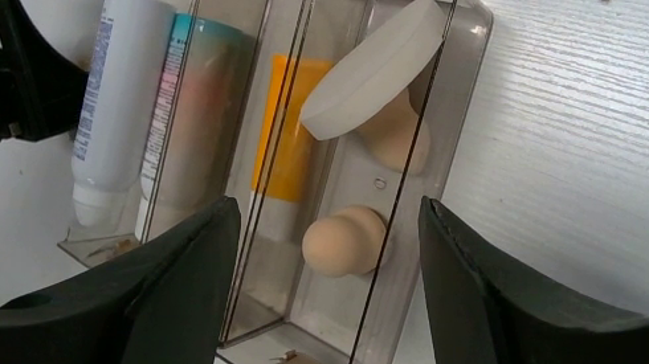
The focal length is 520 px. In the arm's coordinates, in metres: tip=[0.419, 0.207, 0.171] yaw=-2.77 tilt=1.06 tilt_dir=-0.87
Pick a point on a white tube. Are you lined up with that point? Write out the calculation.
White tube: pixel (135, 23)
Where the gripper would land, going straight down: (481, 204)
Gap right in the image ≈ -0.195 m
Gap up in the image ≈ 0.111 m
Image right, in the arm's axes = (cos(yaw), sin(yaw)) = (cos(-2.77), sin(-2.77)) = (-0.932, -0.363)
Image up, in the arm's axes = (-sin(yaw), cos(yaw)) = (0.363, -0.932)
Move = gap right * image right + gap up * image up = -0.195 * (-0.932, -0.363) + 0.111 * (0.363, -0.932) = (0.222, -0.033) m
Target = tip + move = (0.419, 0.207) + (0.222, -0.033) = (0.641, 0.174) m
Distance to move = sqrt(0.222^2 + (-0.033)^2) = 0.224 m
Lined up (within 0.02 m)? 0.224 >= 0.02, so no
